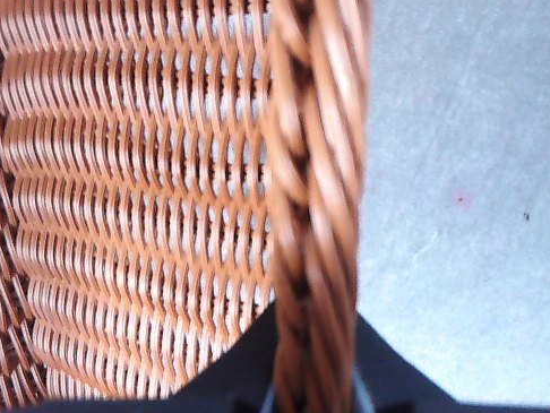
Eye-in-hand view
point (72, 384) distance from viewpoint:
9.3 inches.
point (346, 405) vs point (498, 15) farther:
Point (498, 15).
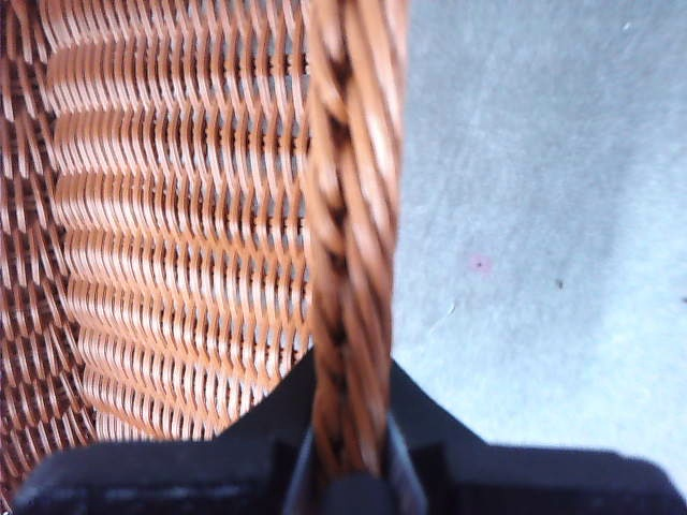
point (393, 440) distance from viewpoint:
3.2 inches.
point (529, 410) vs point (234, 145) farther:
Point (529, 410).
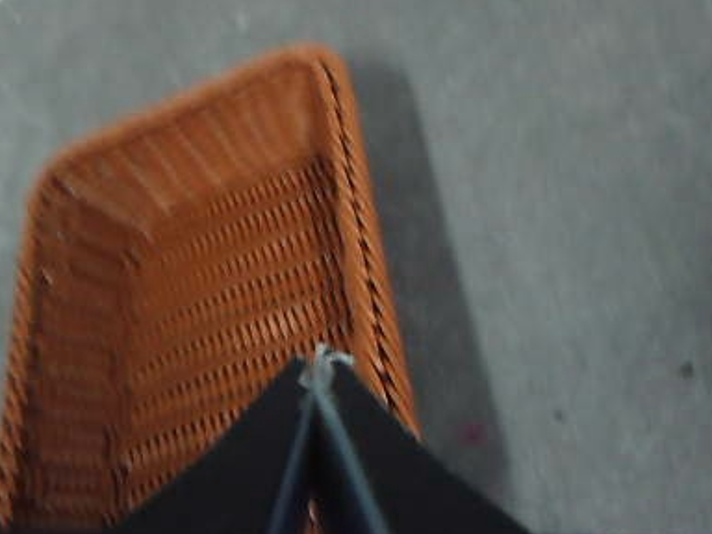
point (597, 379) distance from viewpoint:
13.9 inches.
point (110, 136) vs point (664, 408) farther:
Point (110, 136).
